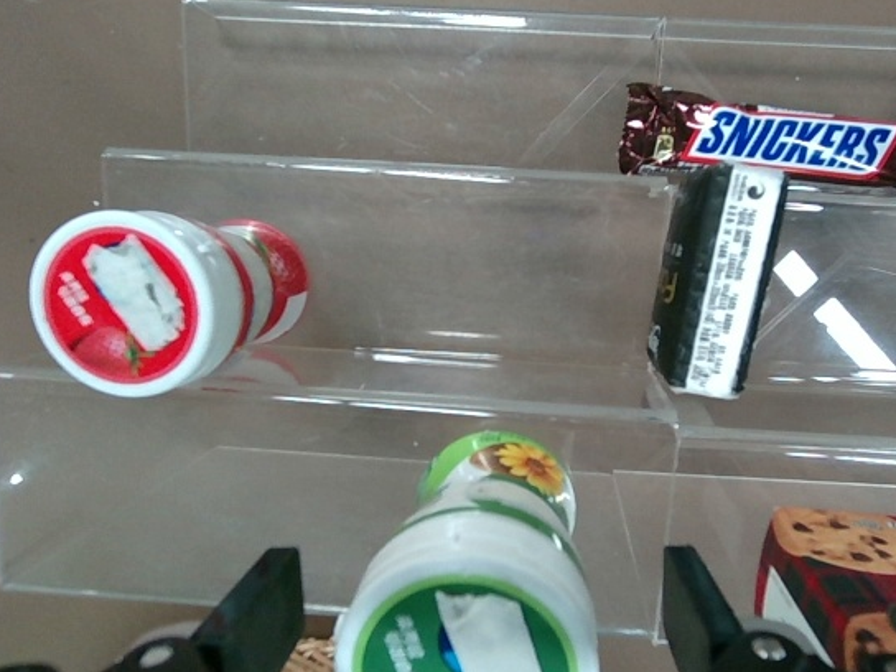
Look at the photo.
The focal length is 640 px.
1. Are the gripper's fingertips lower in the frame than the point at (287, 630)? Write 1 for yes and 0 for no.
0
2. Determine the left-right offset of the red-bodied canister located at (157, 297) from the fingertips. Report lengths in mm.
95 millimeters to the left
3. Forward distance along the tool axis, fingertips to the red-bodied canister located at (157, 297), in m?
0.031 meters
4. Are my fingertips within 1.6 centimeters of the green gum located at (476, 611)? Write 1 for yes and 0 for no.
0
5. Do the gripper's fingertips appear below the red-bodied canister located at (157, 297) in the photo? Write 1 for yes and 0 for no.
1
